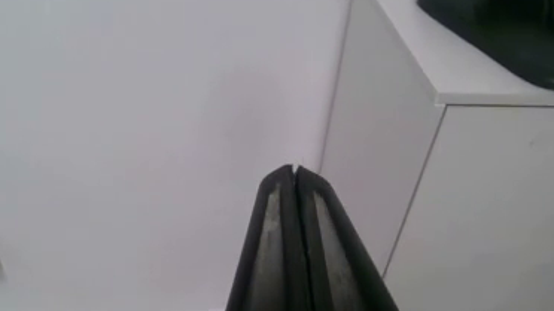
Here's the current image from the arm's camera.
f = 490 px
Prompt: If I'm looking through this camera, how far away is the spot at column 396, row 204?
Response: About 41.2 centimeters.

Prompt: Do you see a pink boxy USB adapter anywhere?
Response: no

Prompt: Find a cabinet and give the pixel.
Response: column 495, row 213

